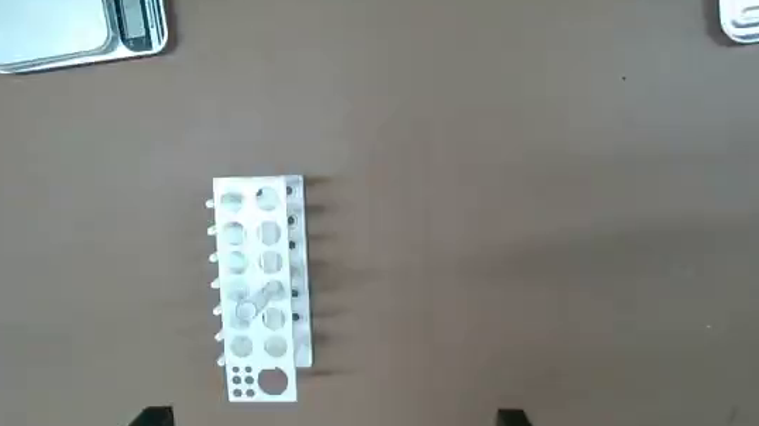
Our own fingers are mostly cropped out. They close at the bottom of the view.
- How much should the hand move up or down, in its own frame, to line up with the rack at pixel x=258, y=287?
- The gripper should go 4.4 centimeters down.
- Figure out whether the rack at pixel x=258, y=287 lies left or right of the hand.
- Left, no doubt.
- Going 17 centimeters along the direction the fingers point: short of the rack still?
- yes
